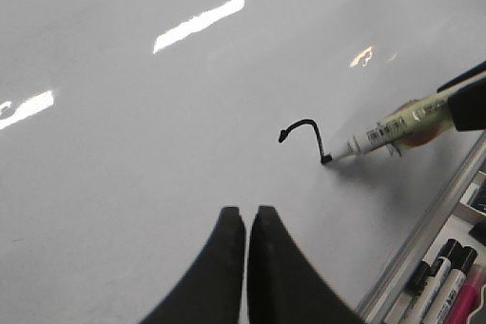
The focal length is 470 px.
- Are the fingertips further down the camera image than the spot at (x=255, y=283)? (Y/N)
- N.
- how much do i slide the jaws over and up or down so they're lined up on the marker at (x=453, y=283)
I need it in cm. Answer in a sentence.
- Shift it 21.3cm to the right and 26.4cm down.
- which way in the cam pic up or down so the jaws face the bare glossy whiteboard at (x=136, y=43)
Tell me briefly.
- Looks like up.
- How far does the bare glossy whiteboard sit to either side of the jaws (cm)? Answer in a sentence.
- My estimate is 5.0cm to the left.
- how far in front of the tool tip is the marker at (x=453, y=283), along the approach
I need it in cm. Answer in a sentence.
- That'd be 28.7cm.
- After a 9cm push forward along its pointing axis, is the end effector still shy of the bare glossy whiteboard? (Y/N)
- Y
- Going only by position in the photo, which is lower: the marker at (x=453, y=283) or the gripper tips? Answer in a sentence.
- In the photo, the marker at (x=453, y=283) appears lower than the gripper tips.
